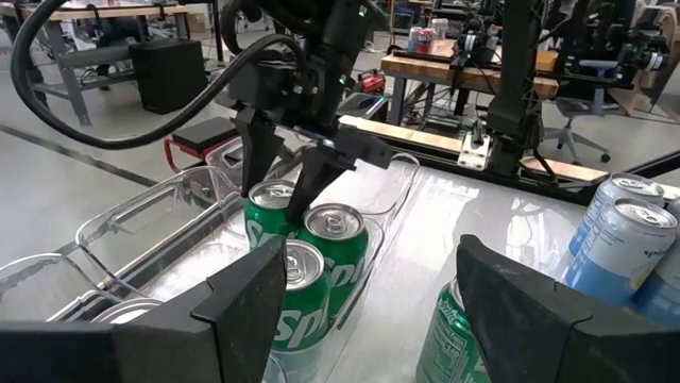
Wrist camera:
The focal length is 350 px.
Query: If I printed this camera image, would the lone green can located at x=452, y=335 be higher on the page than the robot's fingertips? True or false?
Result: False.
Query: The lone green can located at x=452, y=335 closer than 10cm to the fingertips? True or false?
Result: False.
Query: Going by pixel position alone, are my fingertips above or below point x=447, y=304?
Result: Above.
